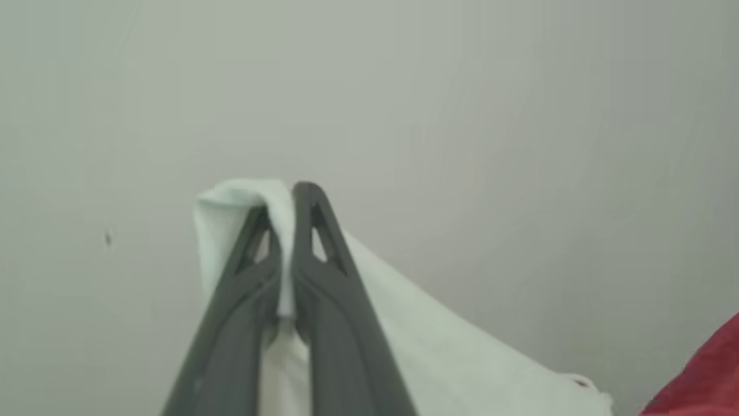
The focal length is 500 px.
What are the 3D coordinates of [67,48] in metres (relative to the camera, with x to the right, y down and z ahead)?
(-0.197, -0.105, 0.291)

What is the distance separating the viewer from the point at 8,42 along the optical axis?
271mm

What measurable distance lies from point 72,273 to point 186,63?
176 millimetres

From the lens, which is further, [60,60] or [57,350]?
[57,350]

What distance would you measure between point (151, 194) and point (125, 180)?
23 mm

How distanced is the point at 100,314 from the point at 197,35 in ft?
0.736

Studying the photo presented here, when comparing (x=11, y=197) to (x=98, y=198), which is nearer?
(x=11, y=197)

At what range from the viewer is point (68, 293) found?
337 mm

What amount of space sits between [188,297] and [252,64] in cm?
19.6

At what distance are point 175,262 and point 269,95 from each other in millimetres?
152

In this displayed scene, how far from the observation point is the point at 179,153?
356 mm

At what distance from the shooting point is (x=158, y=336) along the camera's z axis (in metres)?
0.388

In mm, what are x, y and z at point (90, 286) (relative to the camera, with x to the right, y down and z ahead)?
(-208, 60, 345)

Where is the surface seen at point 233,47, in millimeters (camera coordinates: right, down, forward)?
(-100, -120, 353)

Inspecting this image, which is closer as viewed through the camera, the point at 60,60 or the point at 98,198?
the point at 60,60

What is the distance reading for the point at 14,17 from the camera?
10.59 inches

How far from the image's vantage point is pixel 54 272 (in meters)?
0.326

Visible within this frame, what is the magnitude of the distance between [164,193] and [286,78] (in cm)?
13.1

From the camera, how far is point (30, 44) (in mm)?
279

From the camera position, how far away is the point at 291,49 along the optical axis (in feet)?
1.244

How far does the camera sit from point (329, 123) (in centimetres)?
42.4
